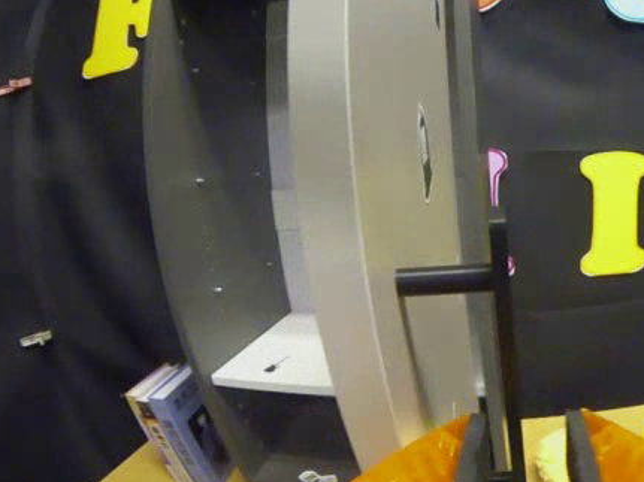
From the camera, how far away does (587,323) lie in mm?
1061

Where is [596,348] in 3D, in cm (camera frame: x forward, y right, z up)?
(106.8, 66.7, -32.9)

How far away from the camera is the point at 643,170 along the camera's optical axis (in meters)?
0.96

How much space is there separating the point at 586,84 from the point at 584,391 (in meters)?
0.91

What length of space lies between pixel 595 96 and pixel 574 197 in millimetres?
288

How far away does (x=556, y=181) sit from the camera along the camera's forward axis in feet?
3.34

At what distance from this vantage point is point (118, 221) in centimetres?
111.6

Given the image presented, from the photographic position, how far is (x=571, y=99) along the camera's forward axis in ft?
3.20

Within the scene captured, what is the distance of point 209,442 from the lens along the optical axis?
0.75 meters

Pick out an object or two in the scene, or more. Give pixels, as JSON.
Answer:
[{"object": "shoe cabinet", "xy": [214, 220]}, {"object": "door handle", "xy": [501, 354]}]

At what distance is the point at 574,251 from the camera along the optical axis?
3.405 feet

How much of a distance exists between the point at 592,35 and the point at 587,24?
0.109 ft

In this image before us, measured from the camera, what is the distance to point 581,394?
109.9cm

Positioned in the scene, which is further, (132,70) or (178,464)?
(132,70)

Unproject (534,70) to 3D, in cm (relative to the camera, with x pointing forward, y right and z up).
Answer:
(98.6, 46.4, 45.6)

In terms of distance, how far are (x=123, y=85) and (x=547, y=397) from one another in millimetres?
1374
